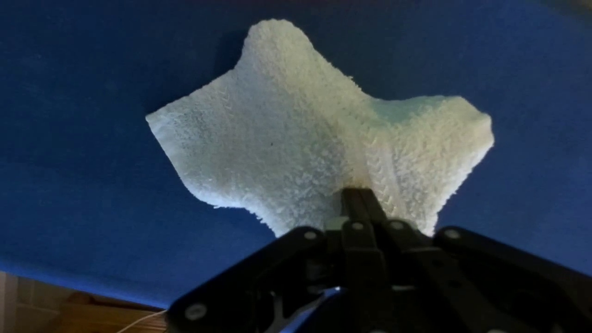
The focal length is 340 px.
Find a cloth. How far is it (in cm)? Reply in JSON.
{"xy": [278, 137], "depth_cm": 18.9}
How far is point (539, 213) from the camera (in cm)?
29.8
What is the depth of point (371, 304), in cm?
7.9
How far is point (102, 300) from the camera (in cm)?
130.5
